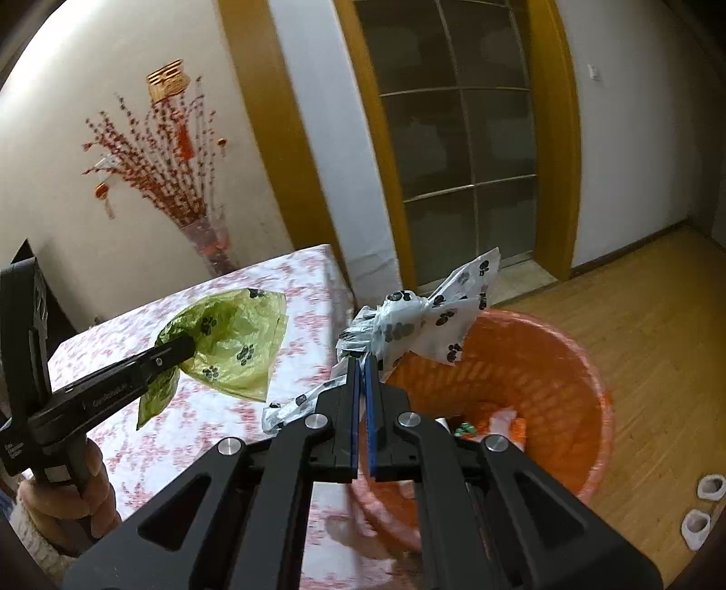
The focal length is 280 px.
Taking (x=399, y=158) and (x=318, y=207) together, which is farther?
(x=399, y=158)

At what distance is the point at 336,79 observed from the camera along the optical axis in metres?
0.687

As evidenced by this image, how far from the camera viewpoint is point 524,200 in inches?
52.84

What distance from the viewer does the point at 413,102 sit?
1007 mm

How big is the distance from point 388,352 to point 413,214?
1281 mm

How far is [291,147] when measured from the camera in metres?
0.782

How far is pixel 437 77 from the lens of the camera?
941mm

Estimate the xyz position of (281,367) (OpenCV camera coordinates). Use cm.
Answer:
(-9.8, 8.9, 32.5)

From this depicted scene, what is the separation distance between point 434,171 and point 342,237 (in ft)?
1.949

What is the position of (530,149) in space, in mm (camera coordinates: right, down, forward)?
(914, -791, 1171)

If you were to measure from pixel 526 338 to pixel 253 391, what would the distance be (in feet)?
1.004

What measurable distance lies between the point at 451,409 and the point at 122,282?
1338 mm

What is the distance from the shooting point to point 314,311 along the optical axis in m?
0.405

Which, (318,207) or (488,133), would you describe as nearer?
(318,207)

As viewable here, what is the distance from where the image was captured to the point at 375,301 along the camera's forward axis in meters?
1.189

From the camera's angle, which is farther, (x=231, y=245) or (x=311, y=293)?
(x=231, y=245)

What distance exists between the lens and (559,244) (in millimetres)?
1270
